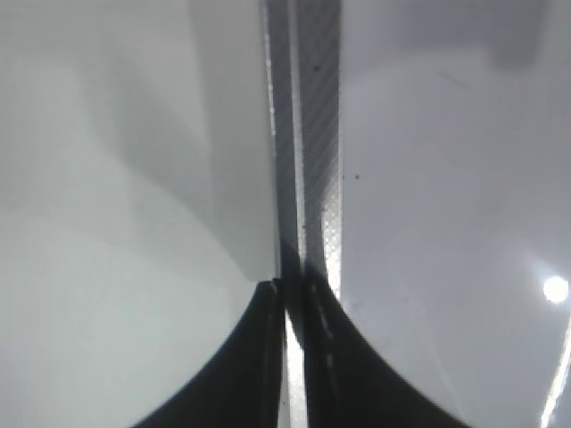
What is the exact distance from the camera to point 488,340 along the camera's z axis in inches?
6.59

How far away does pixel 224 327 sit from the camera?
16.5 centimetres

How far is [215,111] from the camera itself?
0.131 metres

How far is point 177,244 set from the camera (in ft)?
0.490

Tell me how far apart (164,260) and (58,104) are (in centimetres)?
5.9

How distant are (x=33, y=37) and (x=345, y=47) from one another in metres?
0.085

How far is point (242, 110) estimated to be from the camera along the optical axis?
13.1cm

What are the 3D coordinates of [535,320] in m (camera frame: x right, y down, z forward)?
(0.094, 0.045, 0.166)

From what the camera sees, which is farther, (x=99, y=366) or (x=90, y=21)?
(x=99, y=366)

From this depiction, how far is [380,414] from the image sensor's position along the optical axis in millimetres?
64

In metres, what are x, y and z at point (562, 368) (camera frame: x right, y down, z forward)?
(0.111, 0.068, 0.178)

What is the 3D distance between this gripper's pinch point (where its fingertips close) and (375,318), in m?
0.049

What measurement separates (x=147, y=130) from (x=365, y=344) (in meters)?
0.088

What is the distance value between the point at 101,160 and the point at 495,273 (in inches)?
5.39

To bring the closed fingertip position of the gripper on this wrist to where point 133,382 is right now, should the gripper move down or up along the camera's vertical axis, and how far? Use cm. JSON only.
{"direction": "down", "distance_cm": 3.7}

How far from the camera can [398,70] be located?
4.85 inches

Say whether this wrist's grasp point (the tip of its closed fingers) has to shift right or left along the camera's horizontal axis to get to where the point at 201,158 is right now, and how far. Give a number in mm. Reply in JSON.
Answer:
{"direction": "left", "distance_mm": 29}

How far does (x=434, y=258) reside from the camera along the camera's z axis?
0.149 meters

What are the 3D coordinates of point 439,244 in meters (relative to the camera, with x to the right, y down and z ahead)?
(0.052, 0.015, 0.147)

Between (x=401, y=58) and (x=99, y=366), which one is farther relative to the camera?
(x=99, y=366)

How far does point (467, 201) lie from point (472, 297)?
0.126 feet

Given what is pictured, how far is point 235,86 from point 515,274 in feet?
0.380

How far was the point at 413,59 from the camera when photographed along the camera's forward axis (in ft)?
0.402

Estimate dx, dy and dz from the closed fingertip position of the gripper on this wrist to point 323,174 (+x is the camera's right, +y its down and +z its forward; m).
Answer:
(0.009, -0.043, 0.010)
